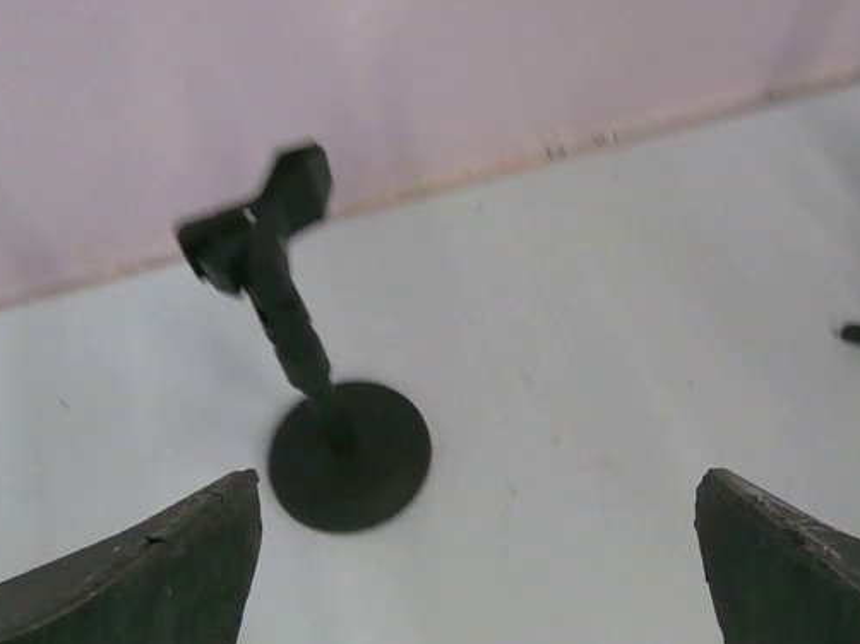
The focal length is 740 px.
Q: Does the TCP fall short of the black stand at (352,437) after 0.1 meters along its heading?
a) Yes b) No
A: a
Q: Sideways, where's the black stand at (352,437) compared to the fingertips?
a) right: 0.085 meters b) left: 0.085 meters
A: b
